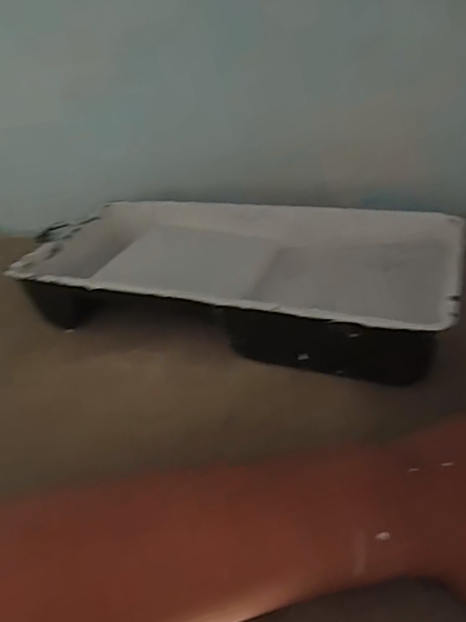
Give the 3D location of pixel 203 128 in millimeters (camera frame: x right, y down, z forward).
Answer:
(-36, -219, 606)

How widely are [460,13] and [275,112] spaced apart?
0.208m

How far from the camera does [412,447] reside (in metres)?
0.230

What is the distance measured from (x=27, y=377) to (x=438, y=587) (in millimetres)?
289

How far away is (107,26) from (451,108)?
1.255 ft

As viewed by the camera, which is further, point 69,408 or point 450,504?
point 69,408

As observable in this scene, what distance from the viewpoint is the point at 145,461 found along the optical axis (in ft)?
0.940

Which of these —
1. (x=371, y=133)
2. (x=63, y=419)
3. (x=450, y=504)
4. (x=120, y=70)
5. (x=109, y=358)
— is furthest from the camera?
(x=120, y=70)

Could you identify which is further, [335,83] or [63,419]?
[335,83]

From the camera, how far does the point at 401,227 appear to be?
15.77 inches

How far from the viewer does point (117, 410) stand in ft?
1.066

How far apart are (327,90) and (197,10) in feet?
0.559

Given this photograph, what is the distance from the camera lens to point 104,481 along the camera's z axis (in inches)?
10.51

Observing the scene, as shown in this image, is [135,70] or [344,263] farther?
[135,70]

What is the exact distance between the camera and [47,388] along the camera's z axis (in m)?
0.354

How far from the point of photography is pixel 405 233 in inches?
15.73

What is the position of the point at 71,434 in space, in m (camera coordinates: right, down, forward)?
(-0.098, 0.075, 0.307)

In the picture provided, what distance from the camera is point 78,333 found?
0.419 metres

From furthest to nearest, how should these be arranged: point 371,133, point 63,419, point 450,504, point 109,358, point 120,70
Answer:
point 120,70
point 371,133
point 109,358
point 63,419
point 450,504

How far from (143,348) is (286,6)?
402mm

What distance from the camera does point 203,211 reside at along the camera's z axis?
45.3 cm

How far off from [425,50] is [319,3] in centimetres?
12.7

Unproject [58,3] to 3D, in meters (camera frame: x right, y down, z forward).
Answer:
(-0.192, -0.338, 0.555)
